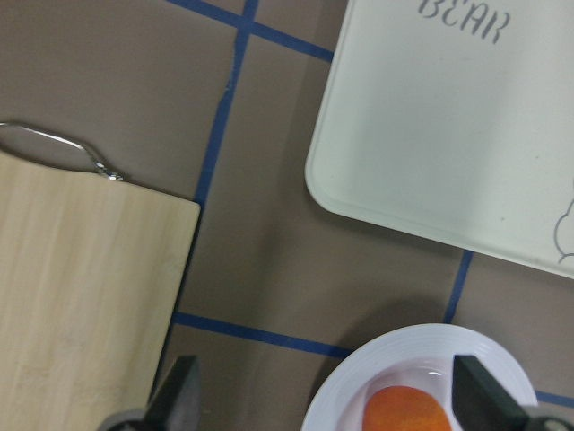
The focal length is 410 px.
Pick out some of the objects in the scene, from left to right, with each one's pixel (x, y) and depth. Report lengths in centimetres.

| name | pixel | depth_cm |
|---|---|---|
| wooden cutting board | [91, 266] | 35.1 |
| orange object | [392, 408] | 35.7 |
| white bowl | [420, 356] | 38.3 |
| white tray | [448, 127] | 38.5 |

